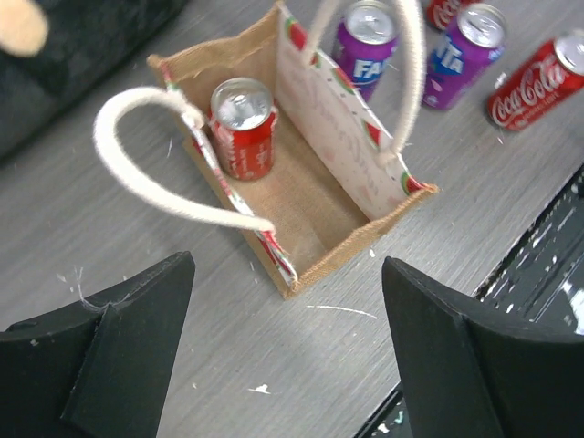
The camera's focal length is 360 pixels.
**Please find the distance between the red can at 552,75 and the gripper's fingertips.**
39.0 centimeters

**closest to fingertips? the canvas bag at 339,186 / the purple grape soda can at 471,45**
The canvas bag

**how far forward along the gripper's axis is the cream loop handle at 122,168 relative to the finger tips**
4.0 centimeters

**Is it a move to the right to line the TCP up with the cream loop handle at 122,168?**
No

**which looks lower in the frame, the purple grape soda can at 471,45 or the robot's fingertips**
The robot's fingertips

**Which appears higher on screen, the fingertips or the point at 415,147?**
The point at 415,147

